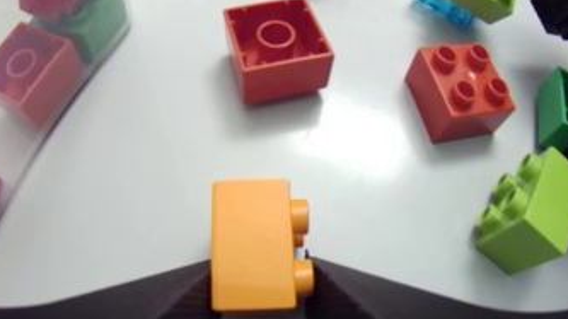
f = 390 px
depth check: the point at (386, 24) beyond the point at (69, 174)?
Yes.
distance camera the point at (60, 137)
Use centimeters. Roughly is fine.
13 cm.
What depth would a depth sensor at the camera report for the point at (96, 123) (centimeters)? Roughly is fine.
13 cm.
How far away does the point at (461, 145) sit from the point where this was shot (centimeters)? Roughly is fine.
14 cm.
